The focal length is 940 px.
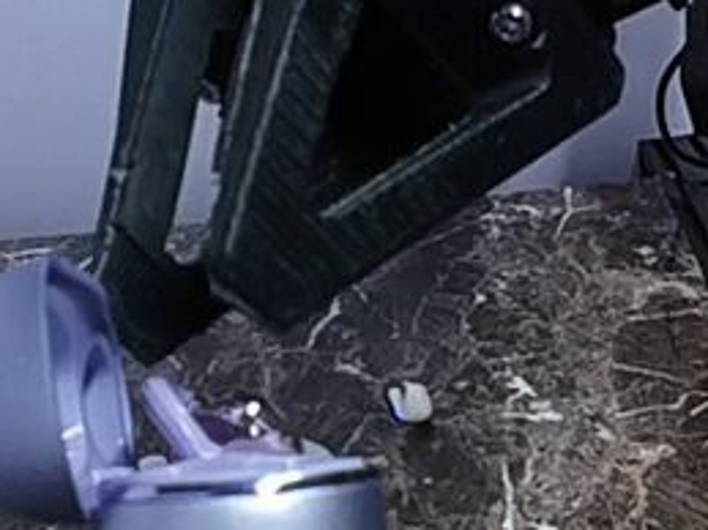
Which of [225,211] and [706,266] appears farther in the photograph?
[706,266]

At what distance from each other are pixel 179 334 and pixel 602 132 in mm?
634

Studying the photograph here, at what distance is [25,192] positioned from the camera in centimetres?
80.9

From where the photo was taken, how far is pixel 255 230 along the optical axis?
118 mm

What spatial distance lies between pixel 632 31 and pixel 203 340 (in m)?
0.407

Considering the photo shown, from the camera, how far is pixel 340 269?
12.7cm

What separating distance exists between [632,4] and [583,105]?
0.085ft

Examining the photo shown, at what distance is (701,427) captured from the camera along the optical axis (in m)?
0.391

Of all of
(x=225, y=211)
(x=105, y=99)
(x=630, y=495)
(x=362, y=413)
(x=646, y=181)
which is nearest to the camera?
(x=225, y=211)

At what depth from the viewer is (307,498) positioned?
77 millimetres

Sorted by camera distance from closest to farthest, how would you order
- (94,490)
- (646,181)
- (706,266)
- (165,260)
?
(94,490) < (165,260) < (706,266) < (646,181)

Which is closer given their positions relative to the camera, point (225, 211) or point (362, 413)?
point (225, 211)

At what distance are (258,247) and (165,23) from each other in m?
0.062

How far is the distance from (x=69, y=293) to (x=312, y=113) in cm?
4.4

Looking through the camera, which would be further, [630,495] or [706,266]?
[706,266]

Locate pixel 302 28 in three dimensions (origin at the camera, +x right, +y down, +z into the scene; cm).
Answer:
(-0.7, -3.2, 12.3)

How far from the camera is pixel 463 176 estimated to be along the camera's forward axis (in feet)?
0.460

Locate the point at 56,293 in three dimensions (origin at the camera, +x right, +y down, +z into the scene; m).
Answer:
(-0.030, 0.003, 0.092)

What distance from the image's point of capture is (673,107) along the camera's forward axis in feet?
2.351

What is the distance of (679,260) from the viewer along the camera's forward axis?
20.95 inches

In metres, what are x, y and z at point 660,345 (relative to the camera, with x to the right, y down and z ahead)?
(0.154, 0.042, 0.456)

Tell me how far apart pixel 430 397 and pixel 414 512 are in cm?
8.5

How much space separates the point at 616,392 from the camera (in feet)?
1.402
